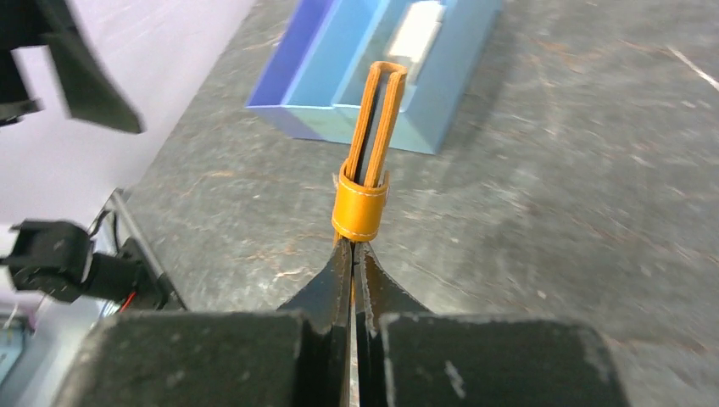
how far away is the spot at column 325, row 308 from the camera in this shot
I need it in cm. 8.0 centimeters
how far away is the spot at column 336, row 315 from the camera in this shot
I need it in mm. 75 millimeters
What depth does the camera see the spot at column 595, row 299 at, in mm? 217 millimeters
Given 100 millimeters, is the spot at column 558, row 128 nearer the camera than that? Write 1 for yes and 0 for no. 0
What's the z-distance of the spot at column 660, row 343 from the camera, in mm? 193 millimeters
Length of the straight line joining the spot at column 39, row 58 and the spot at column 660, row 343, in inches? 34.2 inches
